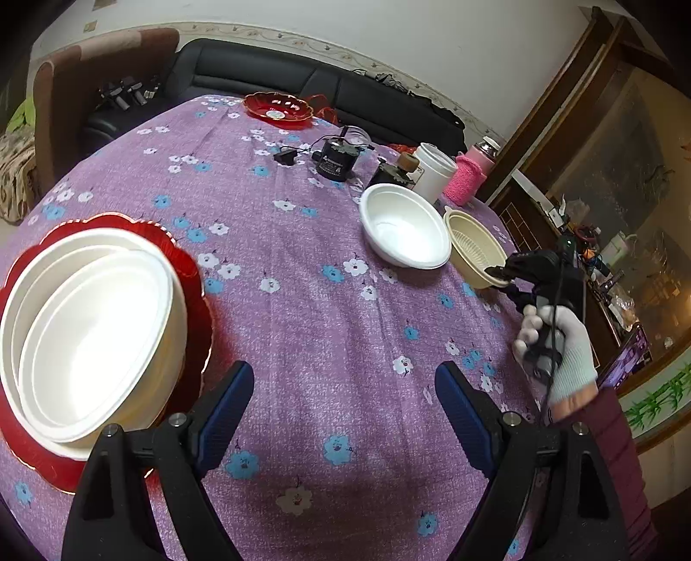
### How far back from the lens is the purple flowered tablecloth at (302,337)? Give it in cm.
22.1

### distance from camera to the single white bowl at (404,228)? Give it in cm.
36.3

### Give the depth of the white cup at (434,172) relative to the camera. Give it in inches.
15.9

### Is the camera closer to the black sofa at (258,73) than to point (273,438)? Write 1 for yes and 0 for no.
0

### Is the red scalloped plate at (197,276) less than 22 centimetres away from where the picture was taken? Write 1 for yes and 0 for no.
1

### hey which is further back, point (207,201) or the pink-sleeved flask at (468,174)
pink-sleeved flask at (468,174)

